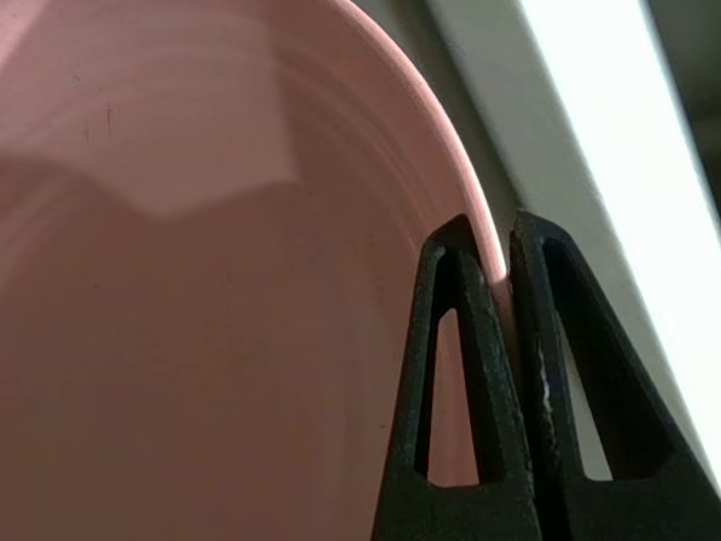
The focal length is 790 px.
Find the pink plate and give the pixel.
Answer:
(74,350)

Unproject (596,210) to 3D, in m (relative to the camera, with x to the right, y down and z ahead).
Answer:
(0.100, -0.026, 0.327)

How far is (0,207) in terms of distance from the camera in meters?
0.199

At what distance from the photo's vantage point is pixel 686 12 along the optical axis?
0.800 metres

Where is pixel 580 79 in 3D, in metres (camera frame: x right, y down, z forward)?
(0.090, -0.079, 0.317)

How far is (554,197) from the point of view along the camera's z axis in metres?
0.335

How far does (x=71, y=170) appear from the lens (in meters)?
0.192

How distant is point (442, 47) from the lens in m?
0.352

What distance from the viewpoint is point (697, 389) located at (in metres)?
0.373

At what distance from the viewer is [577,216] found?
0.333 metres

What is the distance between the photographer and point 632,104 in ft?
1.146
